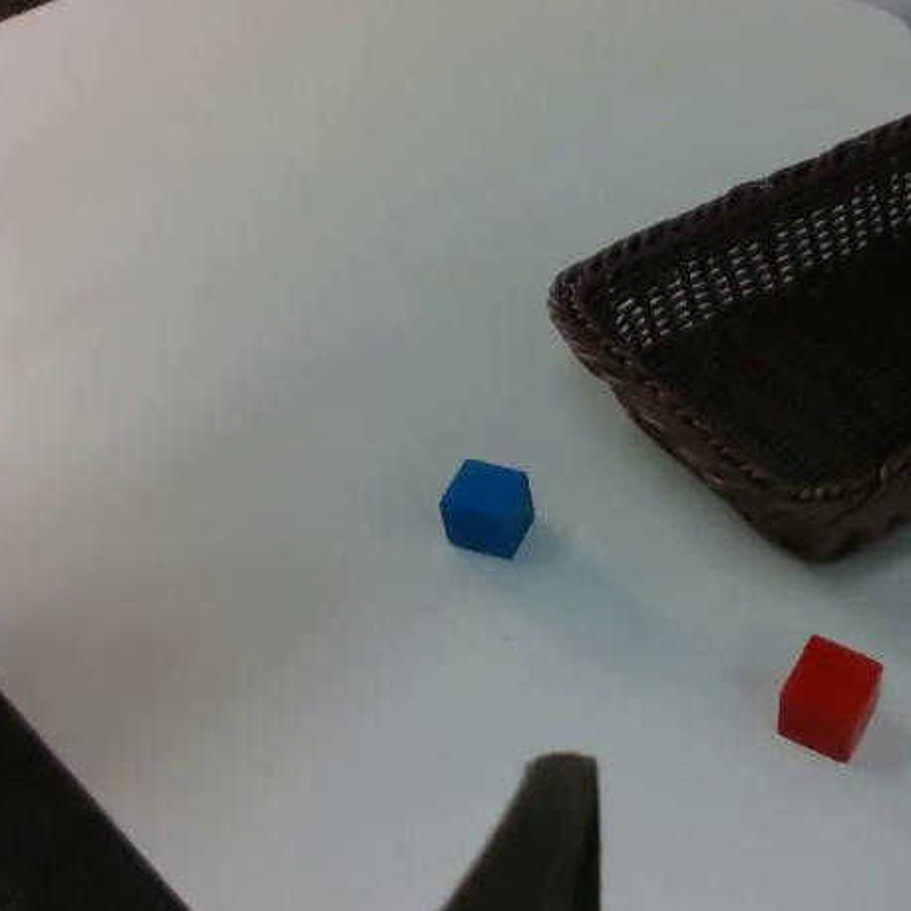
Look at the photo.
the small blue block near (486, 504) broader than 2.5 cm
Yes

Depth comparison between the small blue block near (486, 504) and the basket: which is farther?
basket

